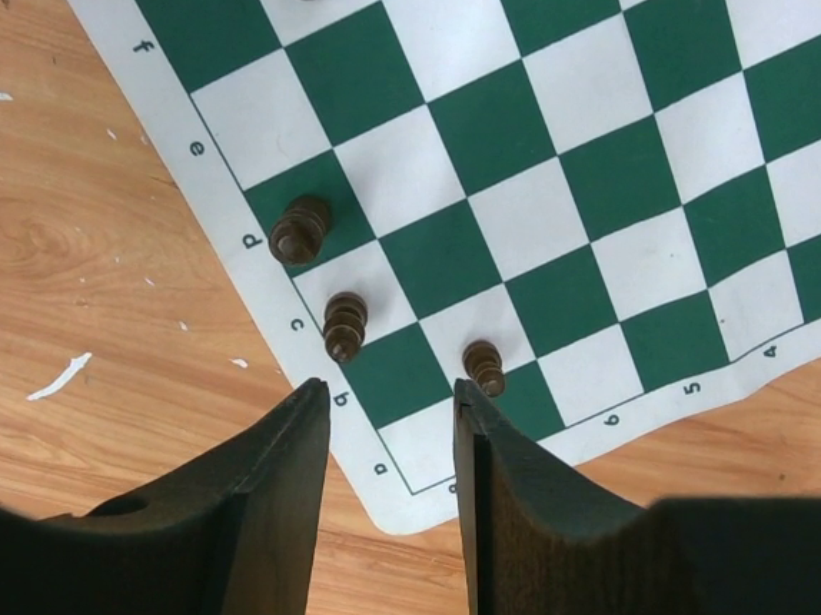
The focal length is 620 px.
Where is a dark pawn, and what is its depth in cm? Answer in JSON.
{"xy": [301, 229], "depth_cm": 18.4}
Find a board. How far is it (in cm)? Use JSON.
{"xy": [595, 148], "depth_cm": 23.0}
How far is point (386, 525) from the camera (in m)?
0.281
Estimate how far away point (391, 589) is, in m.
0.295
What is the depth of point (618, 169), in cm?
23.3
